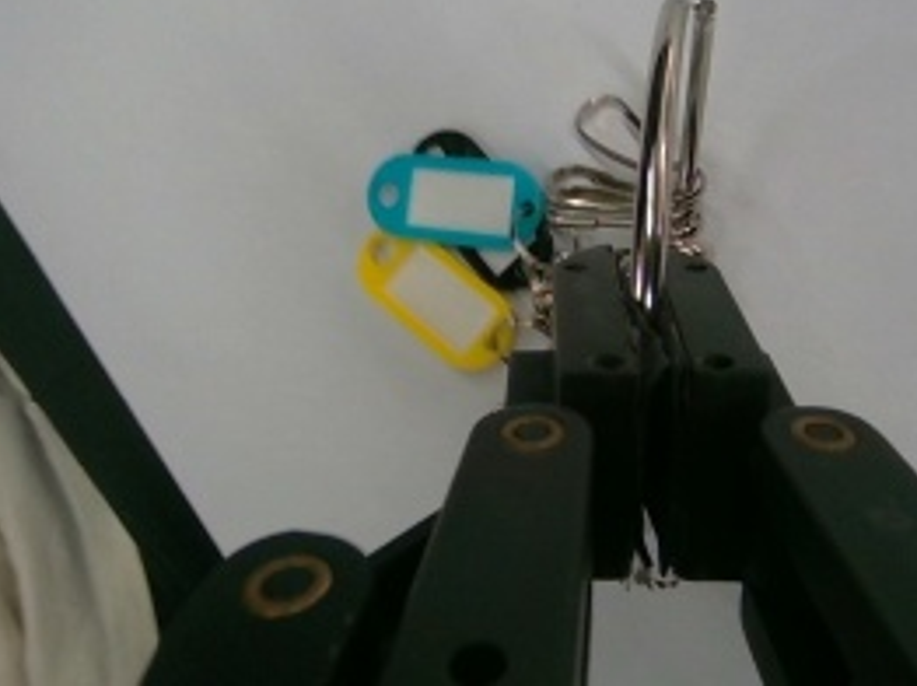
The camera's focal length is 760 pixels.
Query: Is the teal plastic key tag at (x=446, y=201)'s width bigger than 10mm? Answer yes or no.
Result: Yes
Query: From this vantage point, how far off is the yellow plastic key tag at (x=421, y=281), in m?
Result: 0.197m
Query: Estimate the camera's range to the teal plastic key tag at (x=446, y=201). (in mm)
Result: 192mm
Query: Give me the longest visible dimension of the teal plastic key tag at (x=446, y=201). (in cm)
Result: 4.7cm
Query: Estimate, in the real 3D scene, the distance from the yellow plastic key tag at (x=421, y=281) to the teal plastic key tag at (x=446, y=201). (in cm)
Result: 2.2cm
